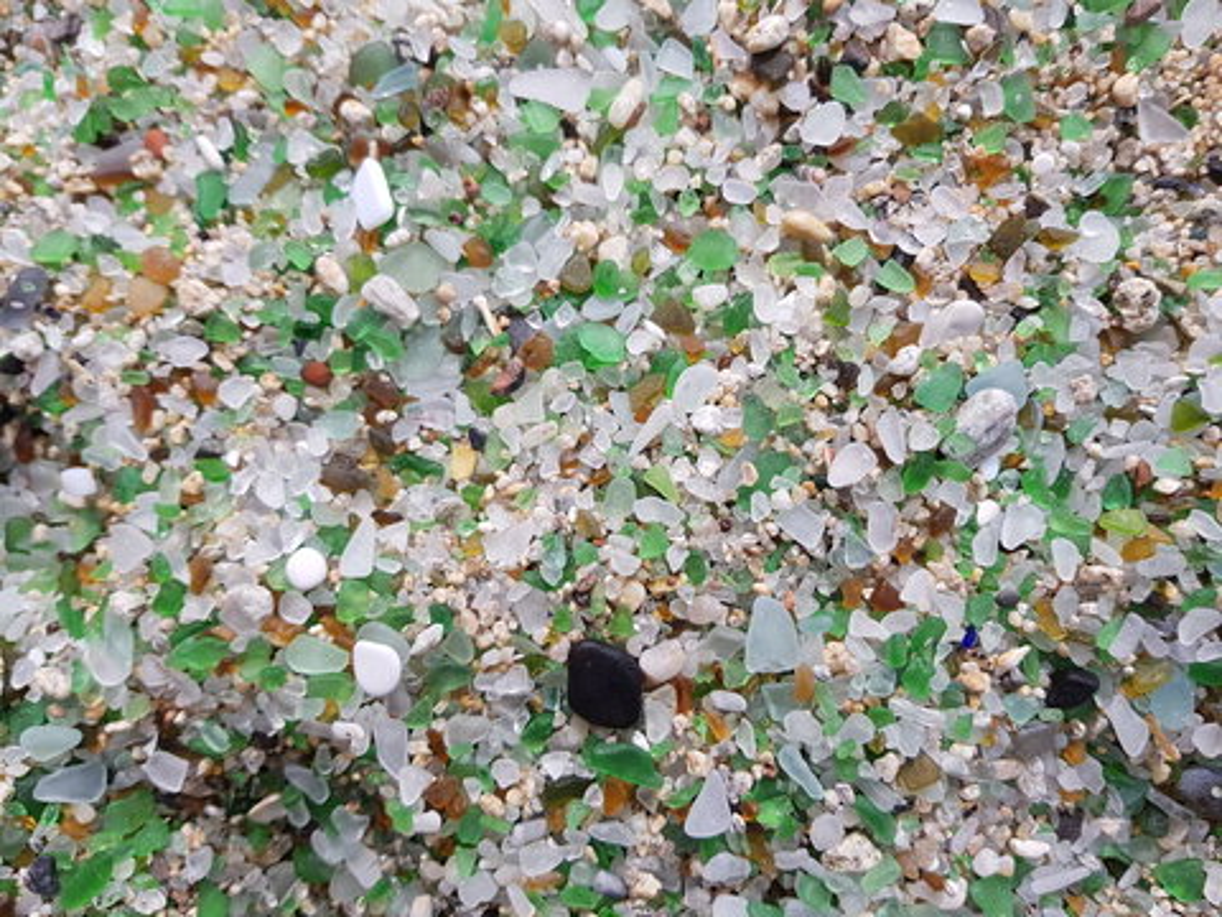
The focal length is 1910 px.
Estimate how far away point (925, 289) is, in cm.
43.1
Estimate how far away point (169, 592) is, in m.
0.417
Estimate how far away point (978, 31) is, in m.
0.433
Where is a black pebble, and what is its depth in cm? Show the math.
Position in the image: (604, 683)
Edges: (579, 643), (627, 727)
Span in pixels = √((627 − 579)² + (727 − 643)²) = 97 px
Real span ≈ 2.1 cm
Distance from the camera = focal length × real span ÷ span in pixels = 1910 × 2.1 ÷ 97 = 41.4 cm
